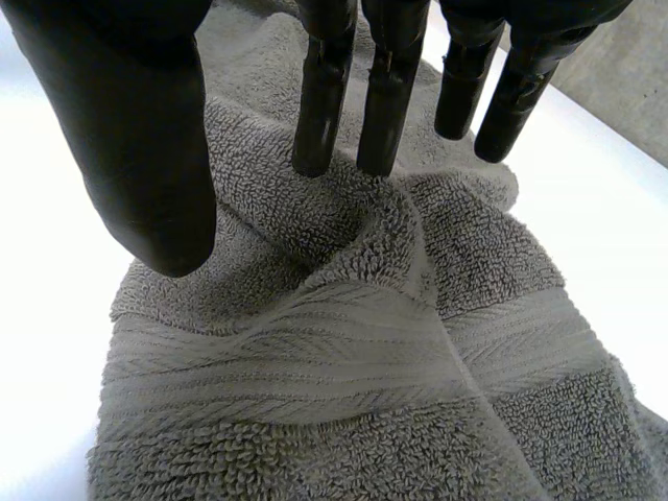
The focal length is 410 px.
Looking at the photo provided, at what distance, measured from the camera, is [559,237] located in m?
0.340

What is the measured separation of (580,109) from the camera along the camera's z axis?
0.605 meters

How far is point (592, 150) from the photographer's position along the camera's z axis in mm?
494

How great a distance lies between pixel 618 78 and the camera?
588 millimetres

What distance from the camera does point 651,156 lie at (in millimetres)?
579

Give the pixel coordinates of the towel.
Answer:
(344,356)

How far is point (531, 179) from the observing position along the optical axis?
38.8cm

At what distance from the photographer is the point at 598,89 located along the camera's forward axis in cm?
60.9

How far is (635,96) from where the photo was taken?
0.578 meters
